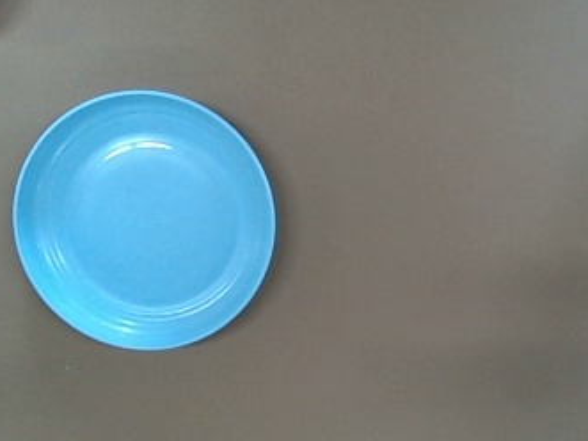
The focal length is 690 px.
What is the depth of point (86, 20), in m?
0.522
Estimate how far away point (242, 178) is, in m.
0.527
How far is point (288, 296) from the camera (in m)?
0.548
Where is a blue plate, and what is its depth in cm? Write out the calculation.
Position in the image: (141, 200)
Edge pixels: (15, 220), (274, 220)
Size in the image = 274 − 15 = 259 px
True size ≈ 19.8 cm
Distance = focal length × true size / size in the image = 690 × 19.8 / 259 = 52.7 cm
